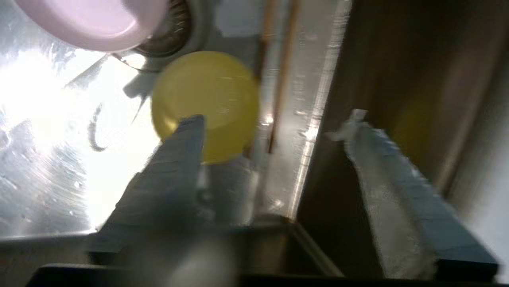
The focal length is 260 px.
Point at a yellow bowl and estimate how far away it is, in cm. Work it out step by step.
Position in the image: (205, 84)
Edge pixels: (152, 95), (257, 116)
Span in the image = √((257 - 152)² + (116 - 95)²) = 107 px
Actual span ≈ 10.5 cm
Depth = focal length × actual span / span in the image = 260 × 10.5 / 107 = 25.5 cm
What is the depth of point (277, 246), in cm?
37.5
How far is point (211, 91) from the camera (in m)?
0.251
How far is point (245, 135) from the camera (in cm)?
27.0
